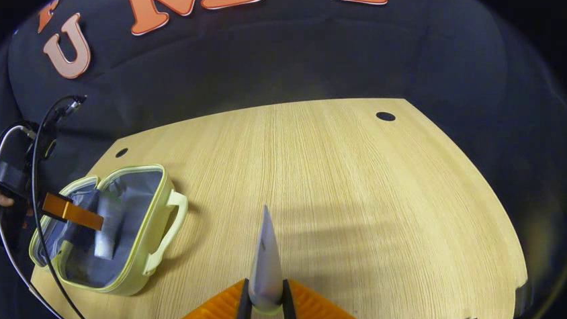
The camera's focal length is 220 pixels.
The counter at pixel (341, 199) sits 0.342 m from the camera.
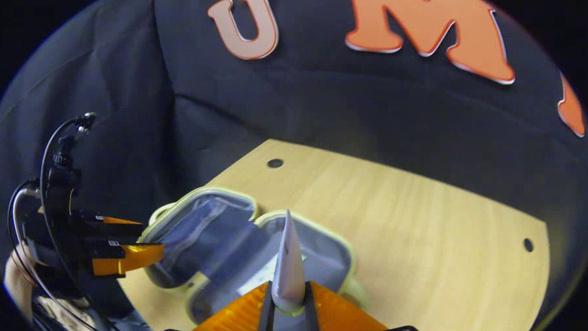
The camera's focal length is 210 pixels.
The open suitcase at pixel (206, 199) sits 0.473 m from the camera.
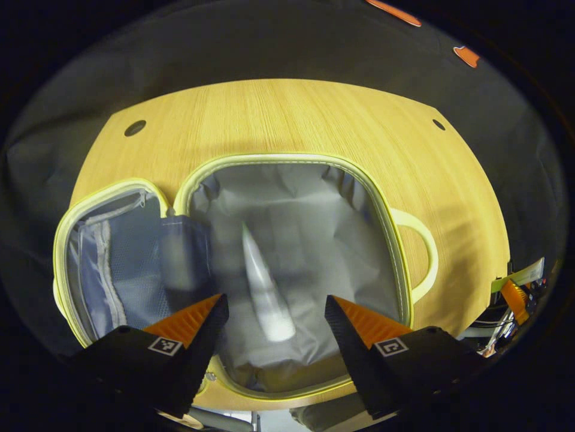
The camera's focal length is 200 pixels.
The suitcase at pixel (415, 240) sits 0.273 m from the camera.
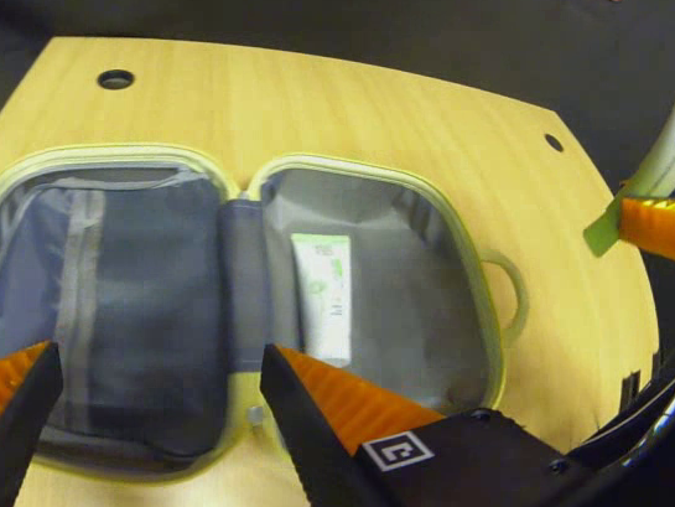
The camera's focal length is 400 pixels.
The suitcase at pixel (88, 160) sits 0.268 m from the camera.
